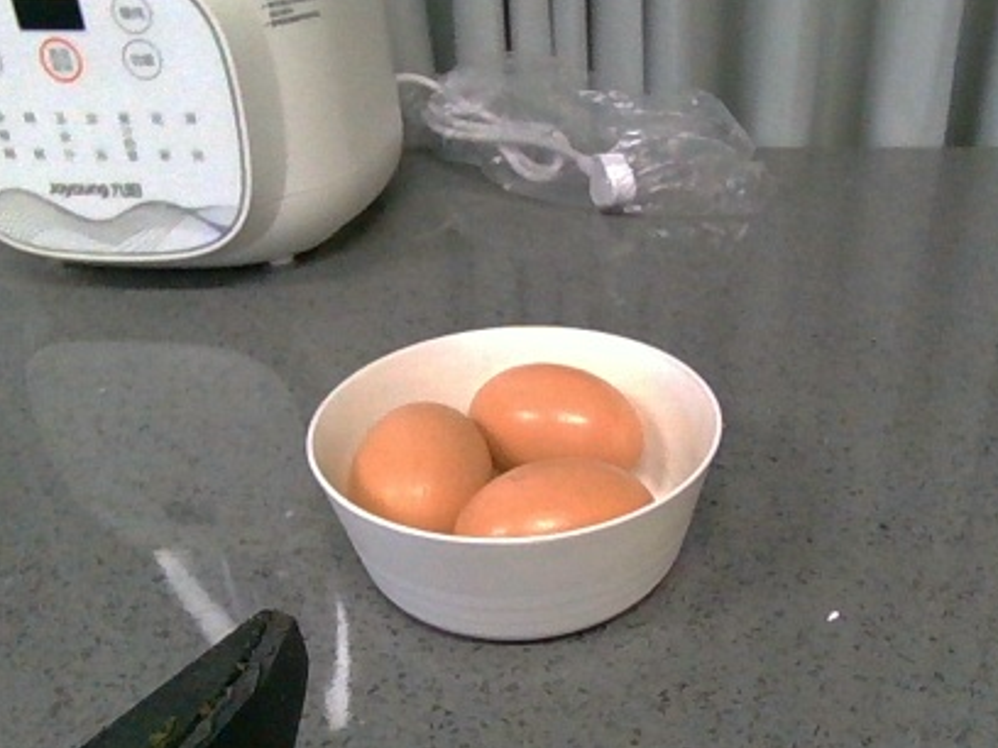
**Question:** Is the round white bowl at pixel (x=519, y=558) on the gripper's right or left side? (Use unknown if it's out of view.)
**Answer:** Left

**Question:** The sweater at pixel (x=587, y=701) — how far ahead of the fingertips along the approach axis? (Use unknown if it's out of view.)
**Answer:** unknown

